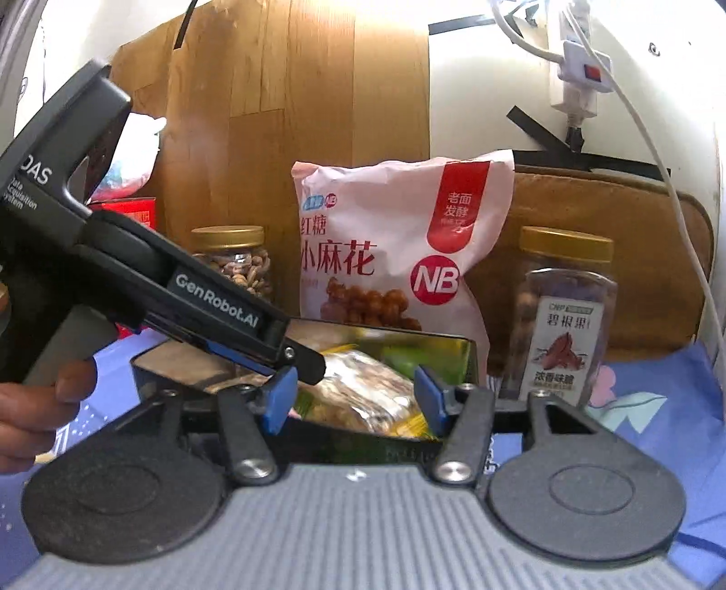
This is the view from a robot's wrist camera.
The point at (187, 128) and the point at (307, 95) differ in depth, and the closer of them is the point at (307, 95).
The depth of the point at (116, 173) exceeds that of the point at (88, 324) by 26 cm.
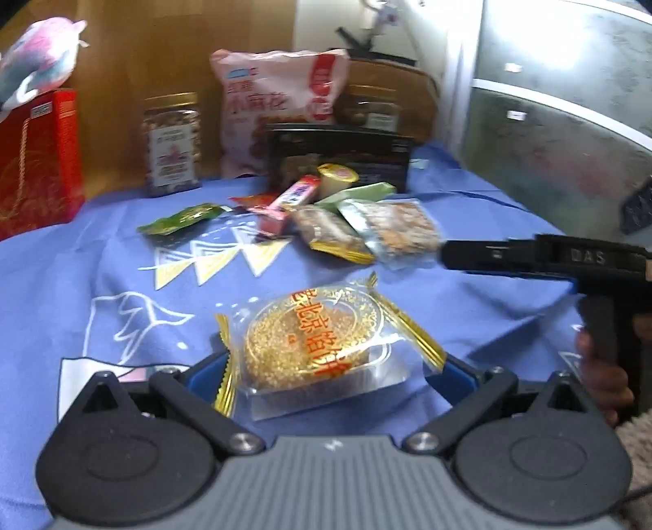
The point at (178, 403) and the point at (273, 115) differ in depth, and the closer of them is the point at (178, 403).
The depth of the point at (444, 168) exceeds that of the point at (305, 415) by 44 cm.
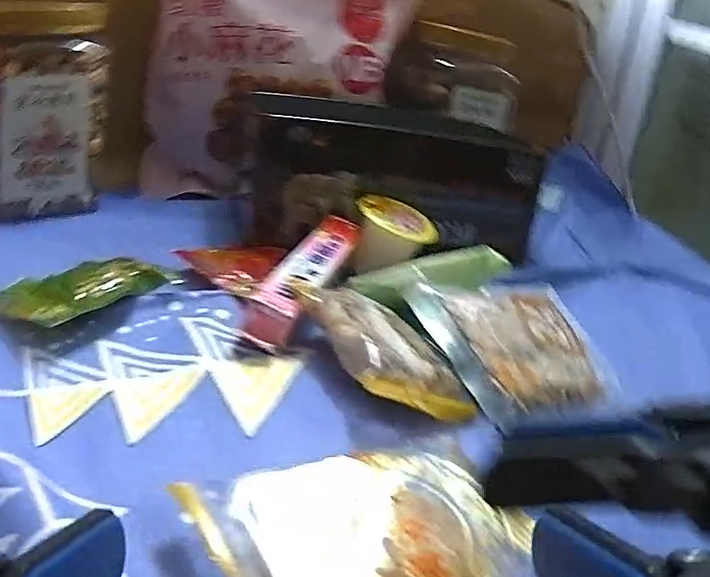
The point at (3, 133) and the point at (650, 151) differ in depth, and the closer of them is the point at (3, 133).
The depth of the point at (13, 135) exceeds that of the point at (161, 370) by 10 cm.
